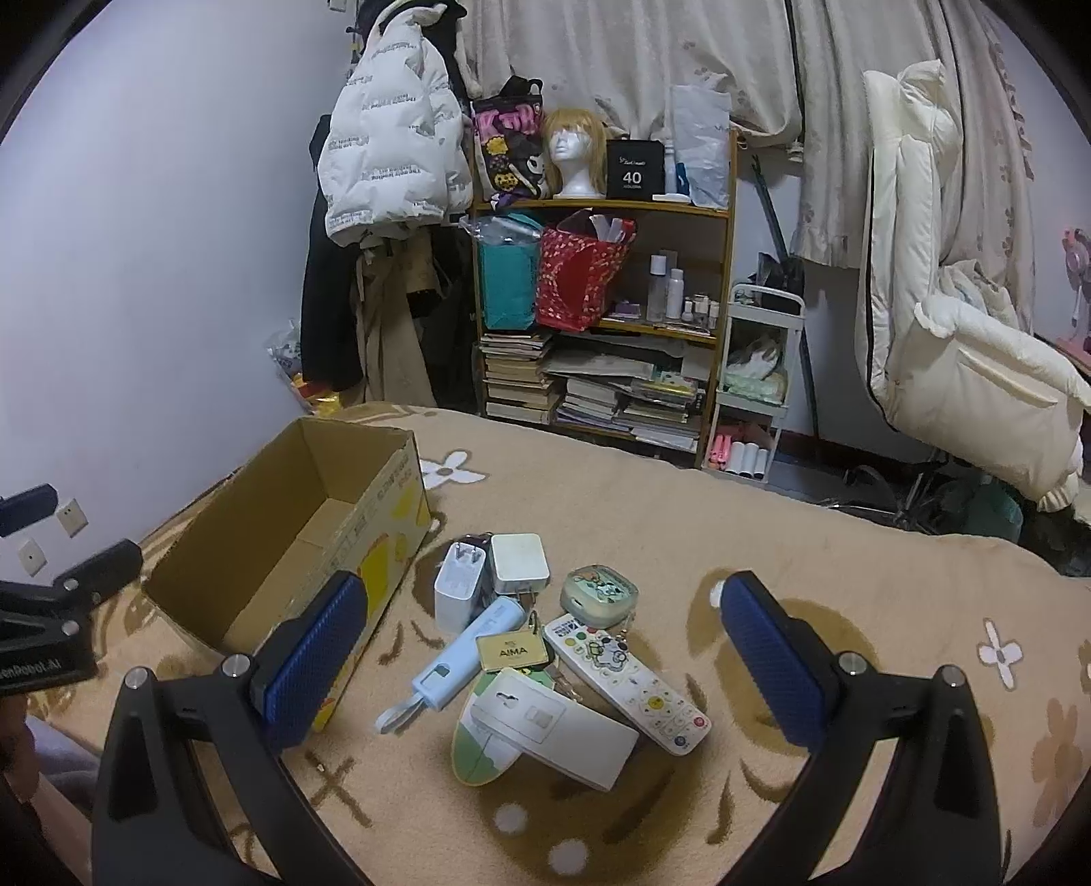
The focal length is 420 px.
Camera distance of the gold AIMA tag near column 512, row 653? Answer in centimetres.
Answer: roughly 28.1 centimetres
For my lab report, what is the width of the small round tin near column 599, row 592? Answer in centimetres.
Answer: roughly 6.1 centimetres
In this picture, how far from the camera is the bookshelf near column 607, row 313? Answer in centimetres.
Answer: roughly 109.1 centimetres
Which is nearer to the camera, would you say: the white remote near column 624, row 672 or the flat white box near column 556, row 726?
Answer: the flat white box
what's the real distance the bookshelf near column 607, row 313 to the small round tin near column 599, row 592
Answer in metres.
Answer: roughly 0.929 metres
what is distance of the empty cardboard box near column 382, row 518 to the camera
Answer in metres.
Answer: roughly 0.309 metres
